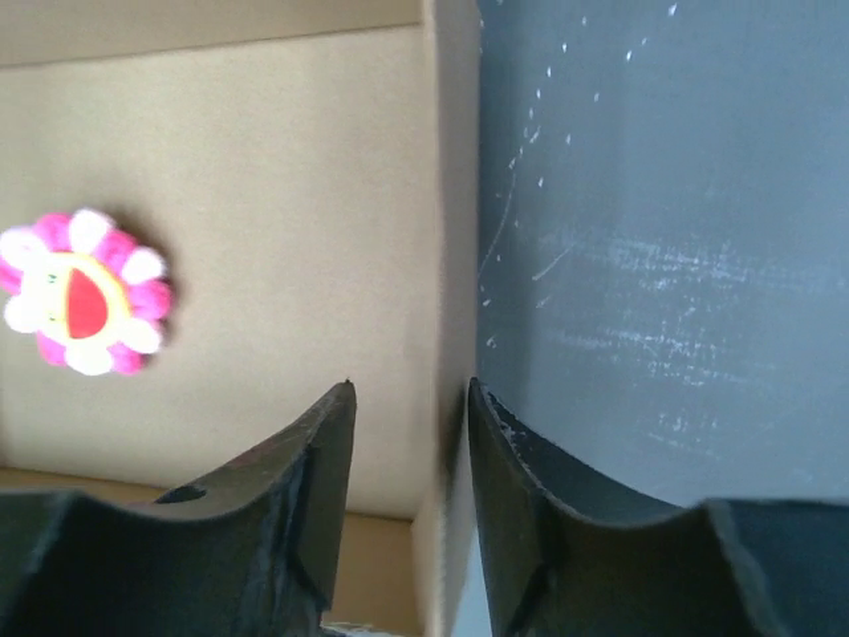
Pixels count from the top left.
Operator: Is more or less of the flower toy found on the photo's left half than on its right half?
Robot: More.
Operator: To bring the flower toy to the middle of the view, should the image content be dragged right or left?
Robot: Right.
